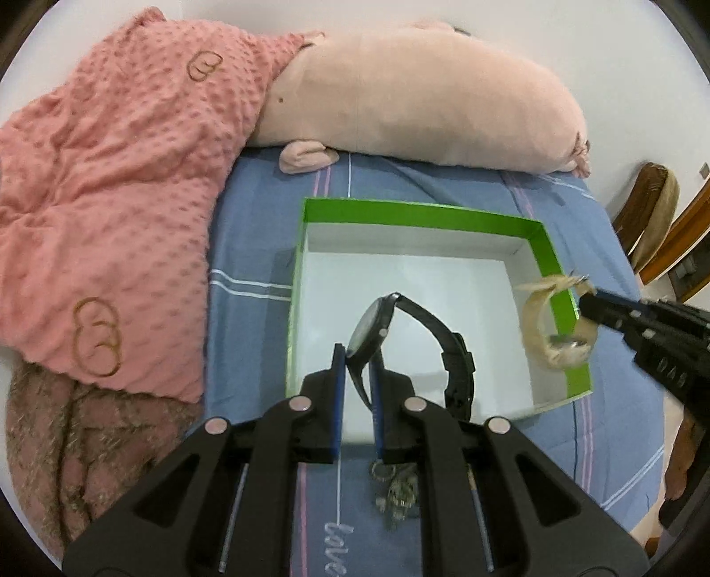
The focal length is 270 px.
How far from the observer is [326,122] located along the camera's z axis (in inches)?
12.83

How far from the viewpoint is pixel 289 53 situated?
0.293m

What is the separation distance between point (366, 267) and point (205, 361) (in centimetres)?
19.3

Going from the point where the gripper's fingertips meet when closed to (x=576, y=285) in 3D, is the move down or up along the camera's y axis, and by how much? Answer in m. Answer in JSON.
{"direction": "up", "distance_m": 0.034}

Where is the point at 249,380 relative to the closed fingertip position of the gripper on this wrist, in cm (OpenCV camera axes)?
(-9.7, 5.5, 9.9)

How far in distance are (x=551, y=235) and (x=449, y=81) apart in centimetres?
28.9

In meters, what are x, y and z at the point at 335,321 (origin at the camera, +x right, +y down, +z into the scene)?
(-0.018, 0.036, 0.264)

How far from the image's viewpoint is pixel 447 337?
12.5 centimetres

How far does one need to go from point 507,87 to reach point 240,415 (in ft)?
1.757

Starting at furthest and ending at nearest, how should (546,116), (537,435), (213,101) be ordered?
(546,116), (213,101), (537,435)

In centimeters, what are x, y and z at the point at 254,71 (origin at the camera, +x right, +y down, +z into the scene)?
(-13.8, -29.2, 27.1)

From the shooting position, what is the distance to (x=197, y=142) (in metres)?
0.240

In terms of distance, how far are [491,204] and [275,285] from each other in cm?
33.2

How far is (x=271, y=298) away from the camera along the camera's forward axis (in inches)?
10.63

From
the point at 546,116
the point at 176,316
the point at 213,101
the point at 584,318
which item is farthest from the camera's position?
the point at 546,116

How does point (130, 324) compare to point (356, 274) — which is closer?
point (130, 324)

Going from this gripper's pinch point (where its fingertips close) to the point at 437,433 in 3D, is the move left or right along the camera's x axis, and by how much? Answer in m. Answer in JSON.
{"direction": "right", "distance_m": 0.022}

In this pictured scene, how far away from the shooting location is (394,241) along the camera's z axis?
0.967 ft

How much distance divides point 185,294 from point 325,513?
9.10 inches

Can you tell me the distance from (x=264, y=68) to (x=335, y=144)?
0.159m

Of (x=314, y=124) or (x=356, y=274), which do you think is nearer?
(x=356, y=274)

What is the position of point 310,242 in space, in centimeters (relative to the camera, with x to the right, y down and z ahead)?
(-4.8, -4.5, 29.4)

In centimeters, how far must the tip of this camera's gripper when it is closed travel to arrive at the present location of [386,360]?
12.8

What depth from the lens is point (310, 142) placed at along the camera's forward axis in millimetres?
335

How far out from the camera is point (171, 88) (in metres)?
0.195

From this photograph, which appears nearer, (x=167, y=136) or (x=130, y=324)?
(x=130, y=324)

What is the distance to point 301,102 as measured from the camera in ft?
1.023
